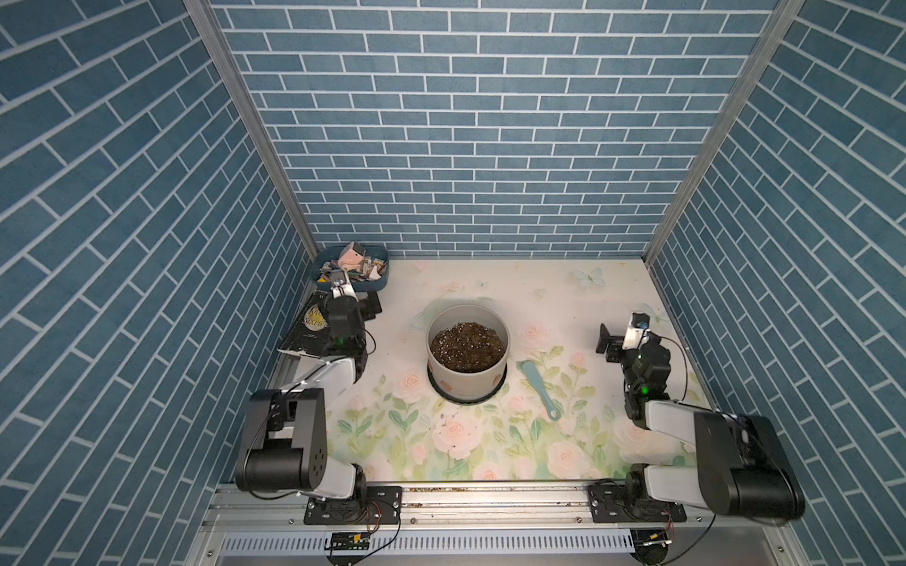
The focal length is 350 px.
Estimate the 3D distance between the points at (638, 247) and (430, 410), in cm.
91.2
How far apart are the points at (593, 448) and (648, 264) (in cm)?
73.8
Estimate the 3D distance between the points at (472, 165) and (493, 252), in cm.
35.2
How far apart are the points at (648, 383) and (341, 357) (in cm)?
59.9
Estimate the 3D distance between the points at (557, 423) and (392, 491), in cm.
41.7
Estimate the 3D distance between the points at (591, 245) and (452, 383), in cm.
73.0
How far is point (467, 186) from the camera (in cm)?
104.2
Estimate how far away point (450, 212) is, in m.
1.12
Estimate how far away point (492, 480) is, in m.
0.79
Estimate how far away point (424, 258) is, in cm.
126.0
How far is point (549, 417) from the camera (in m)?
0.88
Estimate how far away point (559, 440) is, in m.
0.84
